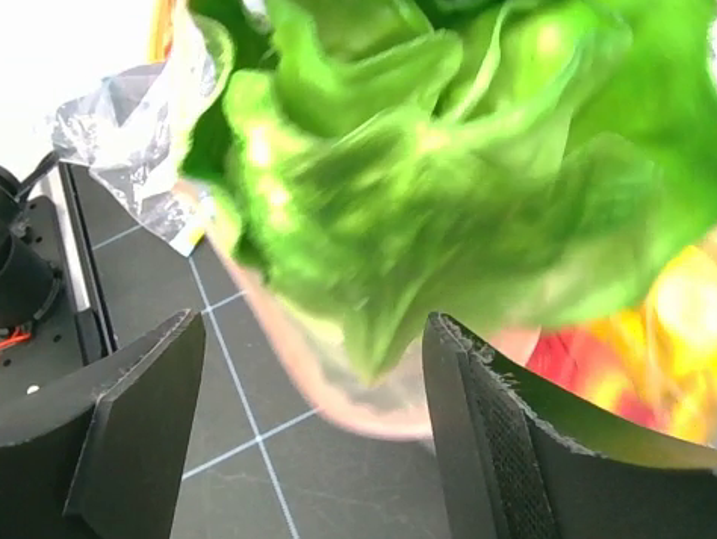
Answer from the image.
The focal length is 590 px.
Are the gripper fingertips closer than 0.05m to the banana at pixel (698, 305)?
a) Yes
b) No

b) No

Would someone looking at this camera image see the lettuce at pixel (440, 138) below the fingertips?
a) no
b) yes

a) no

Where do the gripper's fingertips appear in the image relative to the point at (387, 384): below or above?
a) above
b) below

a) above

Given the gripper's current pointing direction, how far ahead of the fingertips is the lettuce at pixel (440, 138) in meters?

0.017m

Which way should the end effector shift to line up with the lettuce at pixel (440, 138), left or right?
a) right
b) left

a) right

